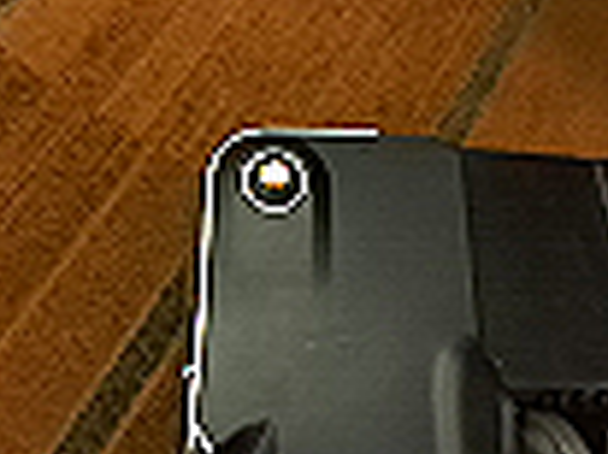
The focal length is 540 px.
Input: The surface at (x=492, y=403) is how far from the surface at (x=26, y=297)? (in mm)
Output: 563
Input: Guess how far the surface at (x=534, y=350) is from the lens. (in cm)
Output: 45.0
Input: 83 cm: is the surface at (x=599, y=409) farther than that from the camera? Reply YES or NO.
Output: NO.
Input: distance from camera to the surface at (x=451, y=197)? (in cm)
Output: 46.0
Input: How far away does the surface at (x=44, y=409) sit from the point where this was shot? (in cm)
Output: 67.1
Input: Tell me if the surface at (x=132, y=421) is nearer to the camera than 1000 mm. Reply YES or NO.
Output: YES.
